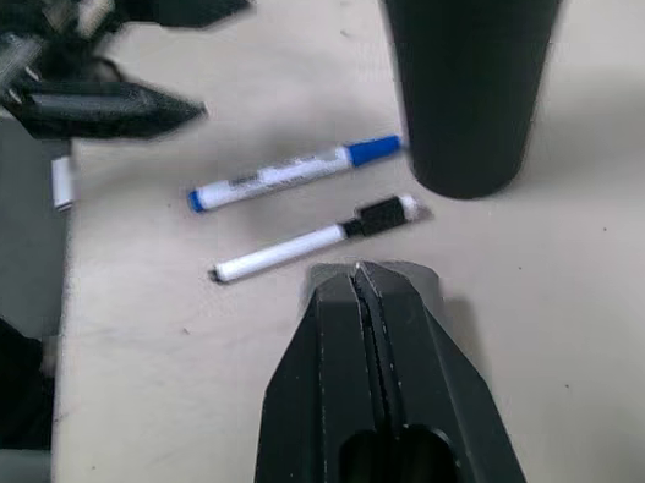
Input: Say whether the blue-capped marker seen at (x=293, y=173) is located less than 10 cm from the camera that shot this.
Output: Nope.
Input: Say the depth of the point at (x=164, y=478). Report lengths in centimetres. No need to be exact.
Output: 19
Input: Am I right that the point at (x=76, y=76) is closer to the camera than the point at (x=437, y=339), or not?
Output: Nope.
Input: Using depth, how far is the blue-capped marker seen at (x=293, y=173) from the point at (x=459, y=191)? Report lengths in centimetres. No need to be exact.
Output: 9
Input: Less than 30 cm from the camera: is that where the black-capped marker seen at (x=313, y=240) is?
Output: Yep.
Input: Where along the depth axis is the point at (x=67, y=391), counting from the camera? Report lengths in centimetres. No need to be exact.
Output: 22
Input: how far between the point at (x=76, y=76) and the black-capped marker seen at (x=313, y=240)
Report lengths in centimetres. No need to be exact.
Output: 13
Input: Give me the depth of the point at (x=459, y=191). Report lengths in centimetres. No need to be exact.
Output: 25
